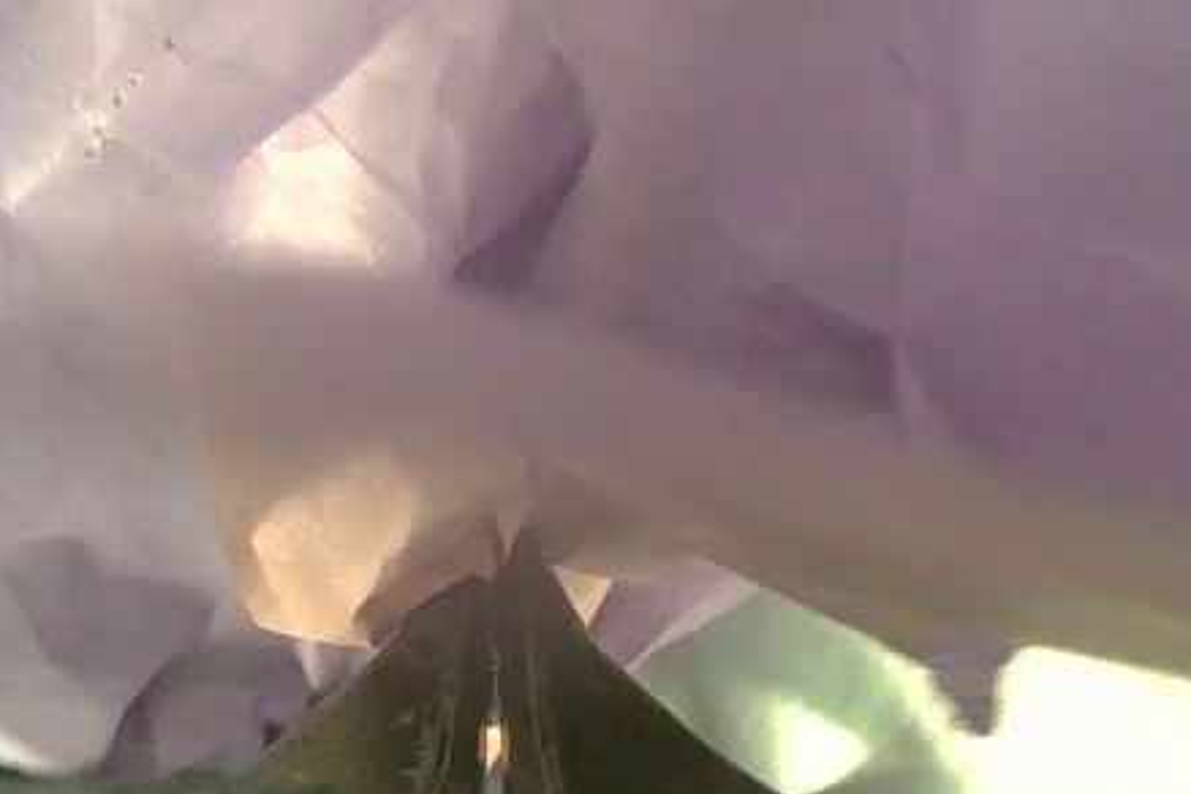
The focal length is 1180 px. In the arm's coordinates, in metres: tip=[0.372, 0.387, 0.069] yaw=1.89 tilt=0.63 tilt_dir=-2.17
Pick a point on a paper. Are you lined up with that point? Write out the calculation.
Paper: pixel (909, 197)
Spot straight below the gripper: (623, 424)
Gap right in the image: about 0.040 m
Gap up in the image: about 0.041 m
Image right, in the arm's axes = (cos(yaw), sin(yaw)) = (cos(1.89), sin(1.89)) = (-0.314, 0.949)
Image up, in the arm's axes = (-sin(yaw), cos(yaw)) = (-0.949, -0.314)
Move = gap right * image right + gap up * image up = 0.040 * (-0.314, 0.949) + 0.041 * (-0.949, -0.314) = (-0.051, 0.025) m
Goal = tip + move = (0.372, 0.387) + (-0.051, 0.025) = (0.321, 0.412) m
Length of the move = sqrt((-0.051)^2 + 0.025^2) = 0.057 m
Lined up (within 0.02 m)? 0.057 >= 0.02, so no
